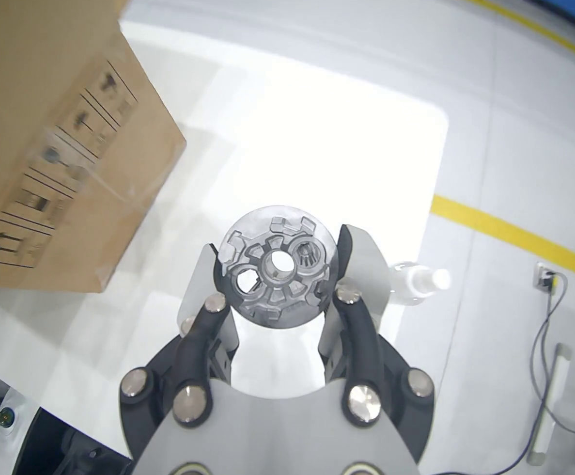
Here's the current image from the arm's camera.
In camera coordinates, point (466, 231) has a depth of 98.5 centimetres.
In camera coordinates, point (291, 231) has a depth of 11.4 centimetres.
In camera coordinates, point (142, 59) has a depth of 37.2 centimetres.
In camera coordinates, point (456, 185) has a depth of 103.9 centimetres.
